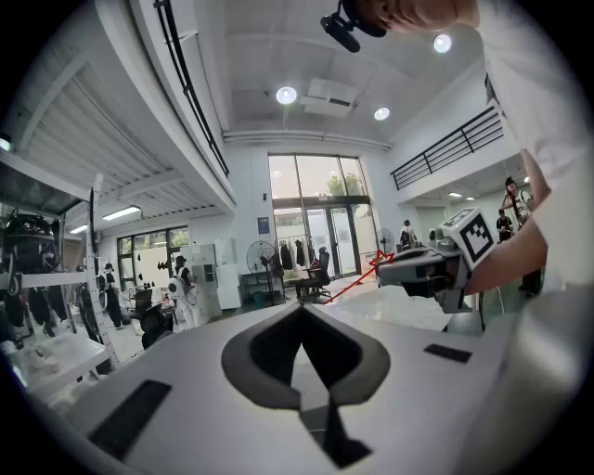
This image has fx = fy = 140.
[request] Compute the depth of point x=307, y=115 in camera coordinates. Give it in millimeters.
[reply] Depth: 3830mm.
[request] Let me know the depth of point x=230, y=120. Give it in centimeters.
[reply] 337.9cm.
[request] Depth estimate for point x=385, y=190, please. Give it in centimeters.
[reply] Around 472.5cm.
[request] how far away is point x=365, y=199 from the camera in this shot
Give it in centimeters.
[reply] Point x=365, y=199 sits about 484.0cm away.
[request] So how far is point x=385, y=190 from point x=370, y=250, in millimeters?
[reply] Best guess: 2390mm.
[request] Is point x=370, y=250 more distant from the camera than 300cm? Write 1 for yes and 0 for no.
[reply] 1
